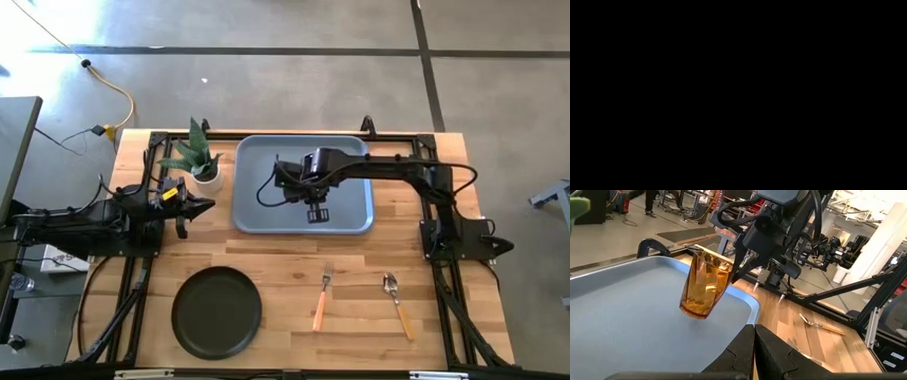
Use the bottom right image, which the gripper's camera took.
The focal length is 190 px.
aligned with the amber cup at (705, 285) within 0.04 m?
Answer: No
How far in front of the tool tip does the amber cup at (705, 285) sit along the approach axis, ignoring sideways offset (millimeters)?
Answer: 247 mm
